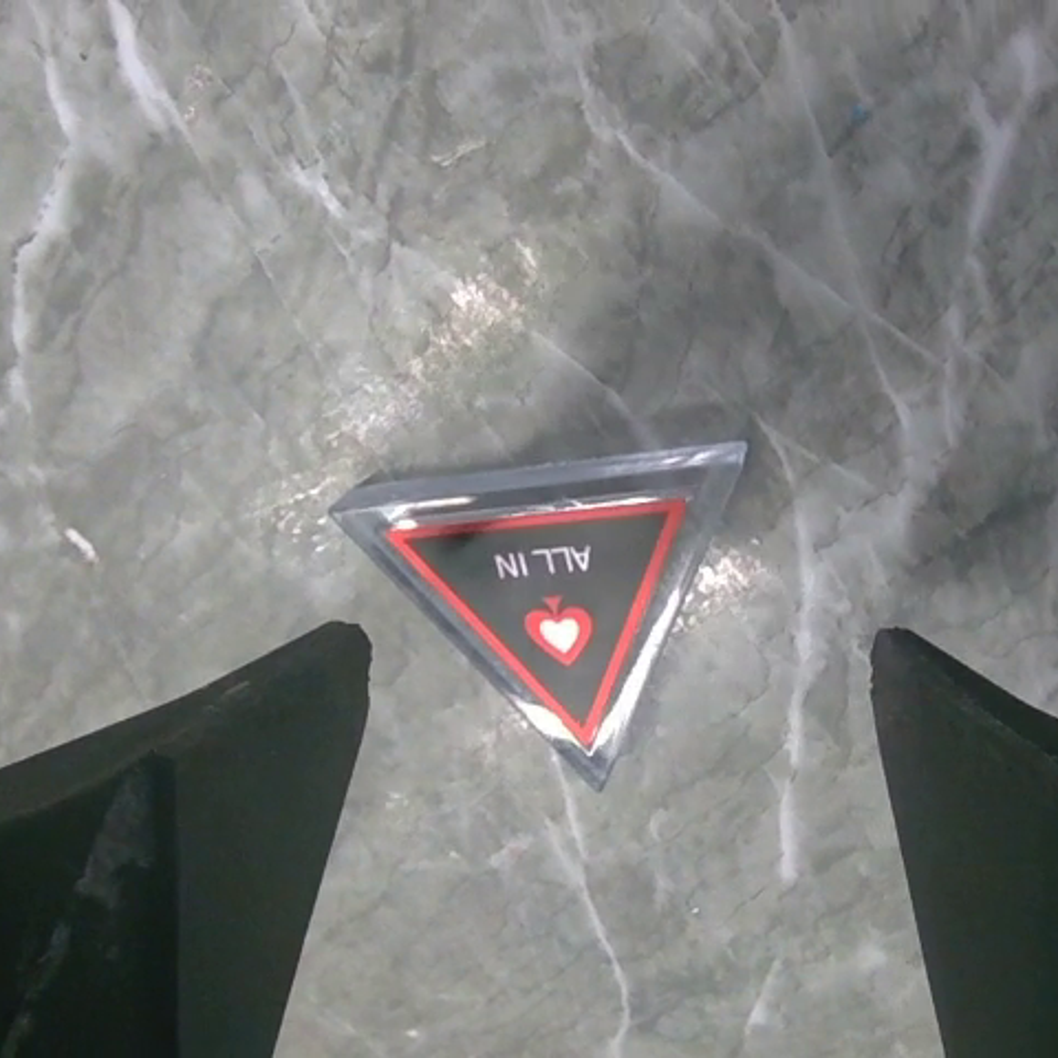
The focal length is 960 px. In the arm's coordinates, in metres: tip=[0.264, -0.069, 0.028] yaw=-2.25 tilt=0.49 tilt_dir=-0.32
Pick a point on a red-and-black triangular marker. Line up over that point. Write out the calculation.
Red-and-black triangular marker: pixel (545, 556)
Where the gripper would land: (631, 603)
Gap right in the image ≈ -0.014 m
Gap up in the image ≈ 0.008 m
Image right, in the arm's axes = (cos(yaw), sin(yaw)) = (cos(-2.25), sin(-2.25)) = (-0.628, -0.778)
Image up, in the arm's axes = (-sin(yaw), cos(yaw)) = (0.778, -0.628)
Move = gap right * image right + gap up * image up = -0.014 * (-0.628, -0.778) + 0.008 * (0.778, -0.628) = (0.015, 0.006) m
New position = tip + move = (0.264, -0.069) + (0.015, 0.006) = (0.279, -0.063) m
Distance to move = sqrt(0.015^2 + 0.006^2) = 0.016 m
Lined up before the move (within 0.02 m)? 0.016 < 0.02, so yes
